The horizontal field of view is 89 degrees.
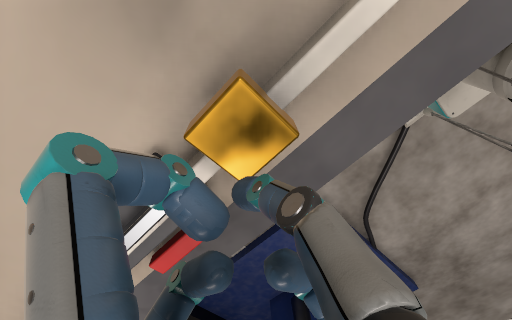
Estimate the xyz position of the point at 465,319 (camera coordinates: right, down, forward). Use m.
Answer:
(1.682, 1.281, 2.091)

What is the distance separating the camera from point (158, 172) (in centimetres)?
7.5

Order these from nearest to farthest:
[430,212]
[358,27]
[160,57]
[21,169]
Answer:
[358,27], [160,57], [21,169], [430,212]

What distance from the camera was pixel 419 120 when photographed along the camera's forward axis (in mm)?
1212

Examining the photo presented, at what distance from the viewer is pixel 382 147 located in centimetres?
127.5

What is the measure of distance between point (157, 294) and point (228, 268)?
0.669 ft

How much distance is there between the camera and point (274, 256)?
0.101 m

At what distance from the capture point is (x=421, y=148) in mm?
1287

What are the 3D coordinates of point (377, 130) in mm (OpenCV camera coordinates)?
(84, -20, 179)

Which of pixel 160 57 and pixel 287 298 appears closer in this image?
pixel 160 57

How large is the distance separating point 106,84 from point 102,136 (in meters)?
0.036

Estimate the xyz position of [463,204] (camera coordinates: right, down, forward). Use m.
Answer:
(1.180, 0.253, 1.480)

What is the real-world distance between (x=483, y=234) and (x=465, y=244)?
4.56 inches

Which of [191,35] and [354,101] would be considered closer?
[191,35]

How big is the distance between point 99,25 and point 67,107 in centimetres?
5.6

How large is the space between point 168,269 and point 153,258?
0.016 m

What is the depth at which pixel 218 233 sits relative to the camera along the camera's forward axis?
85mm

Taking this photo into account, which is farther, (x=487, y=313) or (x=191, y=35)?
(x=487, y=313)

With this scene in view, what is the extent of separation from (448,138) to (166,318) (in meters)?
1.524

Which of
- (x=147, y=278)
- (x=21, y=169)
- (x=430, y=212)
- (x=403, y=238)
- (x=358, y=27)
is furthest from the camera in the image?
(x=403, y=238)

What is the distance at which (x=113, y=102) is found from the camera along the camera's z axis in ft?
0.533

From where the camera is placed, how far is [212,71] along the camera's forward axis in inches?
6.13

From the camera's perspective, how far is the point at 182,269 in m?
0.106
